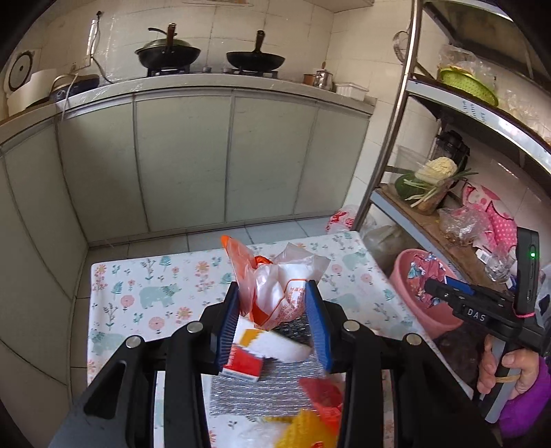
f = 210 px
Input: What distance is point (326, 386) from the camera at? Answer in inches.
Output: Its depth is about 7.4in.
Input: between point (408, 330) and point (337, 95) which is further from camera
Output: That's point (337, 95).
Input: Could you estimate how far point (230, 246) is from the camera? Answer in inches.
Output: Somewhere near 5.2in.
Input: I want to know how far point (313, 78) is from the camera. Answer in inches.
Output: Estimated at 40.8in.
